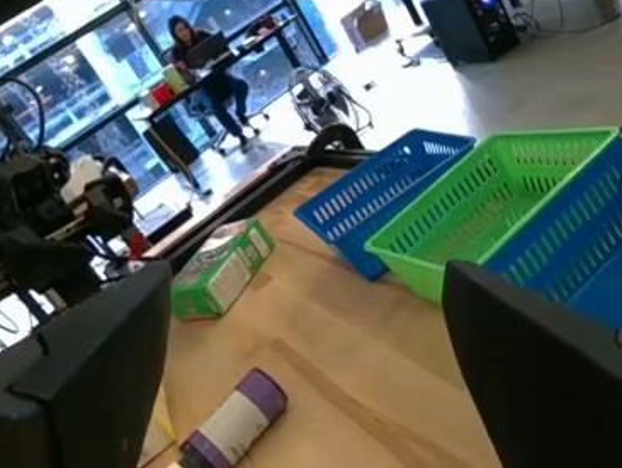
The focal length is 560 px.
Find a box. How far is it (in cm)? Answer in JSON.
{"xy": [211, 281], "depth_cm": 56.2}
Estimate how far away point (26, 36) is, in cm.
387.5
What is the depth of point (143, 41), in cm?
406.0
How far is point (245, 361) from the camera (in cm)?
47.4
